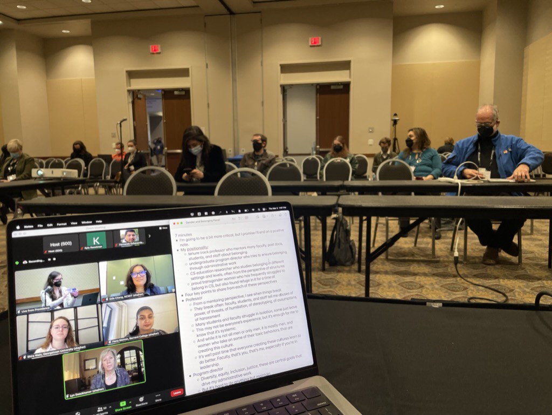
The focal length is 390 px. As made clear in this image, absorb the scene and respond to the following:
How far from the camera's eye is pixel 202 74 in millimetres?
8562

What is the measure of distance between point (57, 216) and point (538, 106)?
831 centimetres

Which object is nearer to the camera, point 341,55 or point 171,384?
point 171,384

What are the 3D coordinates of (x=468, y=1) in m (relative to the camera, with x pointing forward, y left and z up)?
(7.87, -3.86, 4.11)

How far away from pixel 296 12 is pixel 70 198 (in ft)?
23.2

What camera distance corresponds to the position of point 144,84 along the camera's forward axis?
898 centimetres

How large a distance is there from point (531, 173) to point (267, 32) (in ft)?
19.2

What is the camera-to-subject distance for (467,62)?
339 inches

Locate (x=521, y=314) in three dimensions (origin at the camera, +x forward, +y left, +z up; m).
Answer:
(0.81, -0.51, -0.22)

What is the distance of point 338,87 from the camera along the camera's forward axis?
848cm

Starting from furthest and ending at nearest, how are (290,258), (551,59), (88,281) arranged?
(551,59) > (290,258) > (88,281)

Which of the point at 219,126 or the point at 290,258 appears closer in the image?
the point at 290,258

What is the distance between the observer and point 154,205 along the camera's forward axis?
222 cm

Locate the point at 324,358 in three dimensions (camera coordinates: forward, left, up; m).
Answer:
(0.66, -0.08, -0.25)

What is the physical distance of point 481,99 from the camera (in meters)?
8.50

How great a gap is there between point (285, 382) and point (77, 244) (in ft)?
1.13

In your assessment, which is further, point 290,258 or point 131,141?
point 131,141

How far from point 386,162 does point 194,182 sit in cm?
199

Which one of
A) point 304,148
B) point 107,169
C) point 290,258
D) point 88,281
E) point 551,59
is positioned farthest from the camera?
point 304,148

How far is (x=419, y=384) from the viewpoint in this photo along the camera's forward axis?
0.58 metres

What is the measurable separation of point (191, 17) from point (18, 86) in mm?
4691

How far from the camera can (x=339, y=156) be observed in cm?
602

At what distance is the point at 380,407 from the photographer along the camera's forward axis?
527 millimetres
